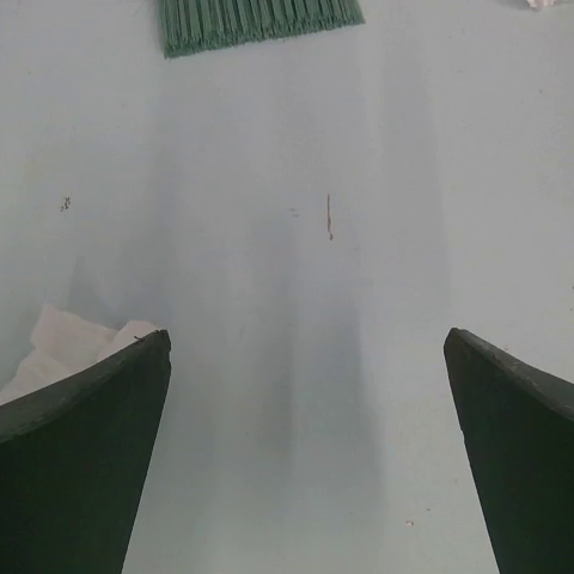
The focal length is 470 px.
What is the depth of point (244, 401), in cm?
21.1
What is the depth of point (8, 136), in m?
0.265
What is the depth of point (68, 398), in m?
0.092
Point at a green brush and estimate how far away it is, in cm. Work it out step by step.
Location: (194, 24)
Edges: (162, 28), (330, 28)
Size in the image = 330 - 162 = 168 px
Actual size ~ 10.2 cm
Distance from the camera = focal length * actual size / size in the image = 470 * 10.2 / 168 = 28.5 cm
